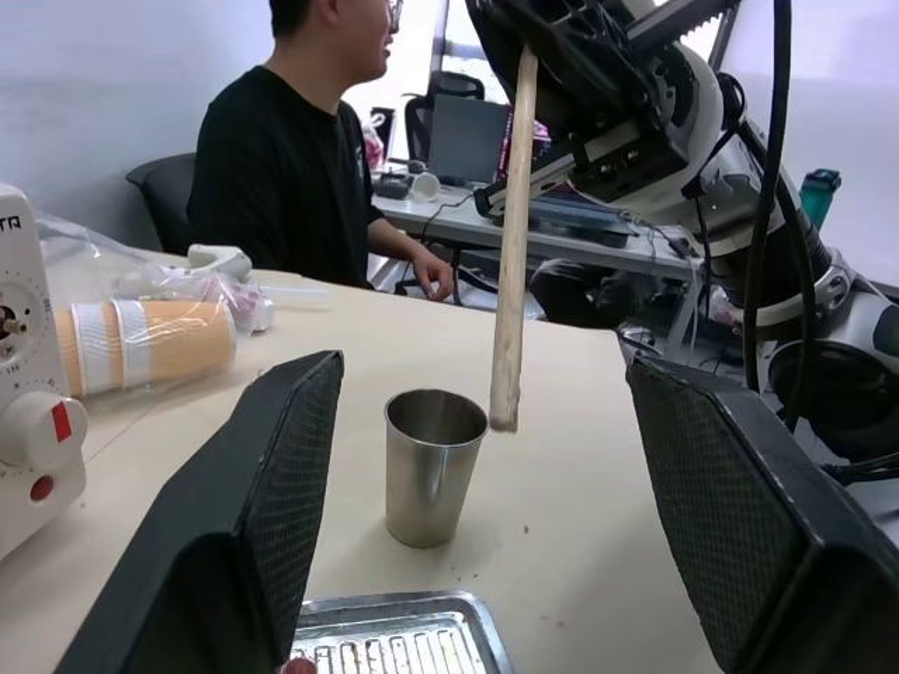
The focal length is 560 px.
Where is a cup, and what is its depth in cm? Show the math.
Pixel: (436, 427)
Edges: (436, 391), (436, 545)
Apparent size = 545 - 391 = 154 px
Physical size ≈ 9.4 cm
Depth = focal length · physical size / apparent size = 560 · 9.4 / 154 = 34.2 cm
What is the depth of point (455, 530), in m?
0.354
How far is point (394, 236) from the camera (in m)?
1.138
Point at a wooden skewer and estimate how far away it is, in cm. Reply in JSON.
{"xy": [500, 399], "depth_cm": 10.6}
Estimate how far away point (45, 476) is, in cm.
26.8
